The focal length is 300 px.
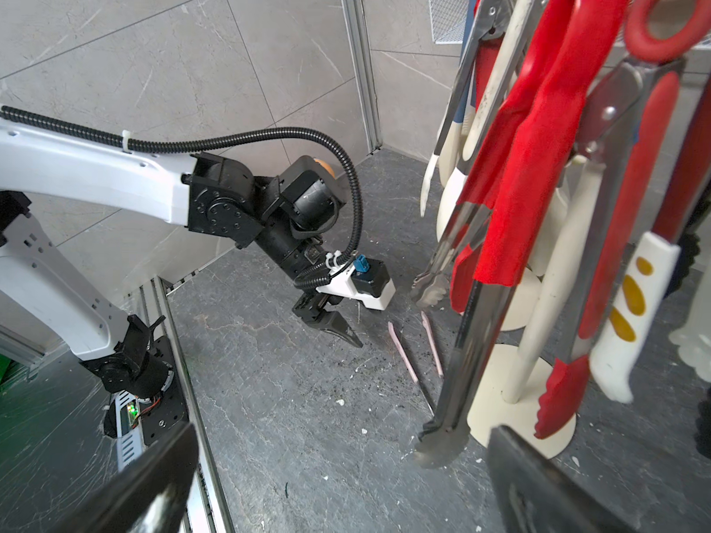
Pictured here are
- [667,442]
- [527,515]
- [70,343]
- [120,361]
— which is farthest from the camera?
[120,361]

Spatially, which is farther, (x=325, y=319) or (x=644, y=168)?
(x=325, y=319)

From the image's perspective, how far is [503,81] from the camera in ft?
0.764

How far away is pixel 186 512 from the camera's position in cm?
39.5

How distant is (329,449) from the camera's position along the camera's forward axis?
0.406 meters

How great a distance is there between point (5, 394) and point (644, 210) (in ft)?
3.315

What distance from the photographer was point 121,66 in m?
0.537

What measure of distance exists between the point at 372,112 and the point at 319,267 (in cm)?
64.9

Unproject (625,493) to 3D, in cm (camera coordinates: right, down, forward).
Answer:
(28.0, 21.9, 31.9)

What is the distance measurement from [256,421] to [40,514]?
34.6cm

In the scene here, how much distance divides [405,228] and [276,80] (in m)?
0.451

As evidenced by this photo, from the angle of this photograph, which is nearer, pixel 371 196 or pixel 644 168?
pixel 644 168

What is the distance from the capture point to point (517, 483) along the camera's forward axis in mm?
81

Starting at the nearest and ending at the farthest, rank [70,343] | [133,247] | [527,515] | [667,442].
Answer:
[527,515]
[667,442]
[70,343]
[133,247]

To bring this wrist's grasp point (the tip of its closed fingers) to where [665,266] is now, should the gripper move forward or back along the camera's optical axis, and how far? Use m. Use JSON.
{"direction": "forward", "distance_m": 0.031}

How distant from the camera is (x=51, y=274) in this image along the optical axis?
0.347 metres

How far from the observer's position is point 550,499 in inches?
2.67

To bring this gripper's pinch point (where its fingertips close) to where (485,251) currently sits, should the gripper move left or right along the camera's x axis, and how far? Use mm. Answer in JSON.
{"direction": "right", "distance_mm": 70}

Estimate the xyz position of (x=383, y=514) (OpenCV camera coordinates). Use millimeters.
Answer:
(32, 270, 350)

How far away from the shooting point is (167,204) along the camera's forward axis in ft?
0.970

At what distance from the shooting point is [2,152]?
9.81 inches

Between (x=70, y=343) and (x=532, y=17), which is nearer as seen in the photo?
(x=532, y=17)

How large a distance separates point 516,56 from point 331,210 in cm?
21.0

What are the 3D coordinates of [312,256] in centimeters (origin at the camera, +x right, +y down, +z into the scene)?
(-5.6, -1.1, 37.3)

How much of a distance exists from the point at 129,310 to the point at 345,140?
0.702 metres

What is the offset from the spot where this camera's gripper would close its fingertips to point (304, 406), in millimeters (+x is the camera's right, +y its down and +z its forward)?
(-76, 147, 355)

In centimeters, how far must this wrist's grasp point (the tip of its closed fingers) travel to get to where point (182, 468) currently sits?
4.9
